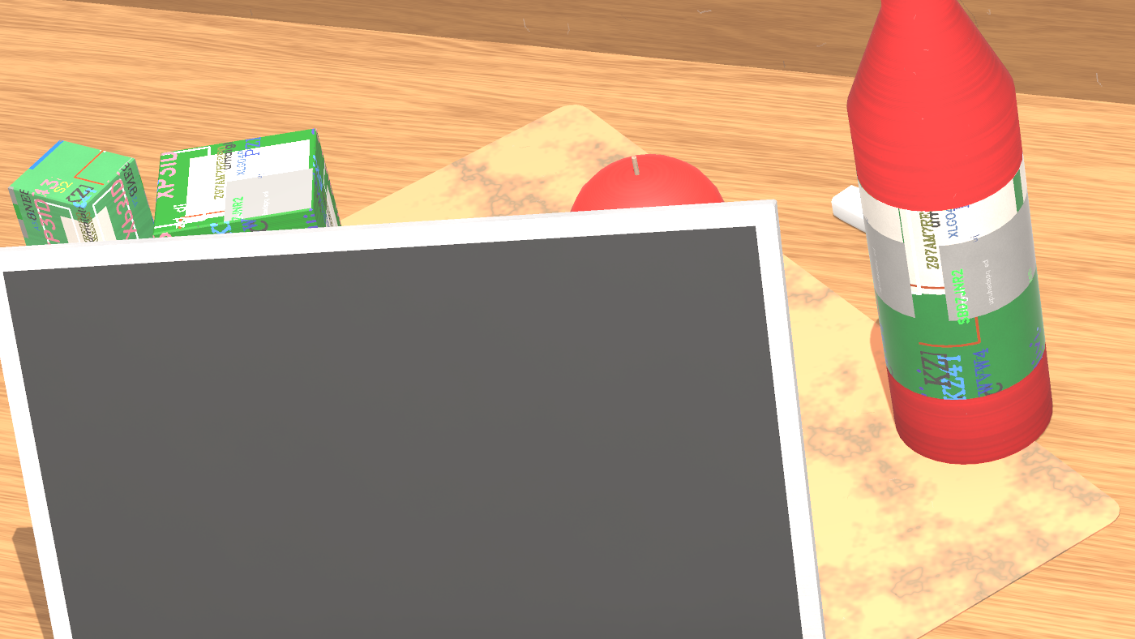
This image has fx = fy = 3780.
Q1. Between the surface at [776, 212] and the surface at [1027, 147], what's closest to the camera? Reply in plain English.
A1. Looks like the surface at [776, 212].

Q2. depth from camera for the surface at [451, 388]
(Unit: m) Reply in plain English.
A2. The surface at [451, 388] sits about 1.66 m away.

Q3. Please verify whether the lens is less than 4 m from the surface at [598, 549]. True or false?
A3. True.

